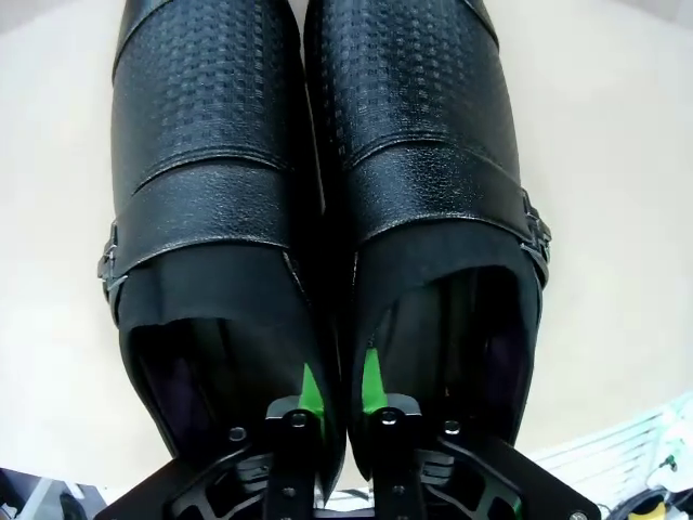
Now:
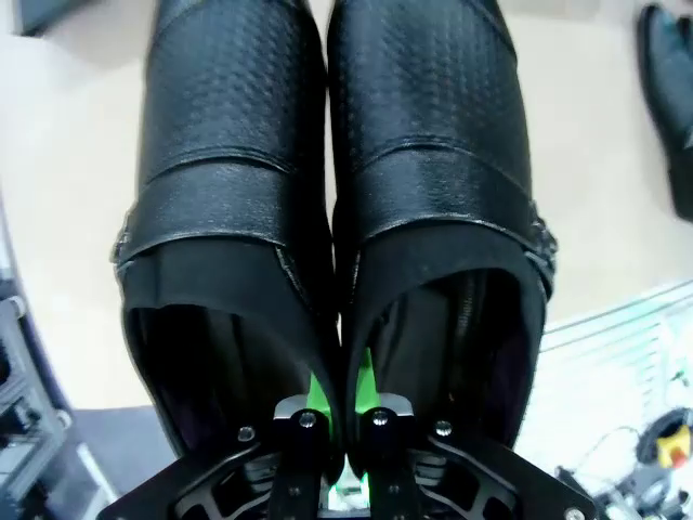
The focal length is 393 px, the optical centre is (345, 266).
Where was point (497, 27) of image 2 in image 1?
moved
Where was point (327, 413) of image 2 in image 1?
moved
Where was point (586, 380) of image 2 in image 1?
[563, 462]
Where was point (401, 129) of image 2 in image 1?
moved
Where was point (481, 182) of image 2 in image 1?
moved
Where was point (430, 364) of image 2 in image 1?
moved
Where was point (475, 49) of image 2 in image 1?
moved
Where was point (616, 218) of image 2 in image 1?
[655, 318]
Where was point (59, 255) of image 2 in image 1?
out of view
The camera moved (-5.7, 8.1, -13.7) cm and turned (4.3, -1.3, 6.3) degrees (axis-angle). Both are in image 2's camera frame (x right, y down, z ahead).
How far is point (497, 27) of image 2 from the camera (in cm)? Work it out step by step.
Match in image 1: it moved, so can't triangulate
Depth ≈ 12.7 cm
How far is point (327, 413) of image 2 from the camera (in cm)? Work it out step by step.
Match in image 1: it moved, so can't triangulate
Depth ≈ 11.6 cm
